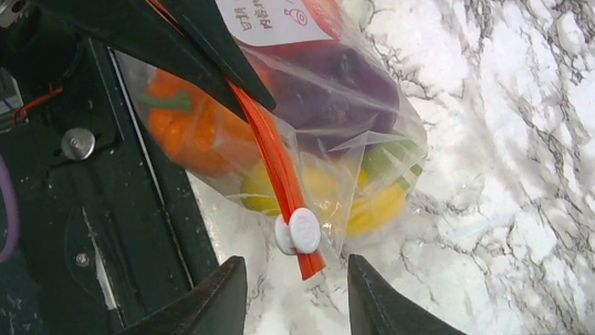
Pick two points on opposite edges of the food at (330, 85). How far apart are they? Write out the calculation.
Real span ≈ 4.9 cm
Endpoints: (316, 43), (349, 139)
Apparent span = √((349 - 316)² + (139 - 43)²) = 102 px
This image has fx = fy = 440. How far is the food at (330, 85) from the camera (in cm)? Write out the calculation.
Distance = focal length · real span / apparent span = 440 · 4.9 / 102 = 21.1 cm
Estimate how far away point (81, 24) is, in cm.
11.1
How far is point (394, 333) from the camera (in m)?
0.08
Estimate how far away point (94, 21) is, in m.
0.11
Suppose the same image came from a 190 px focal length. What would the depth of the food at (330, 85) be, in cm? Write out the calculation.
Distance = focal length · real span / apparent span = 190 · 4.9 / 102 = 9.1 cm
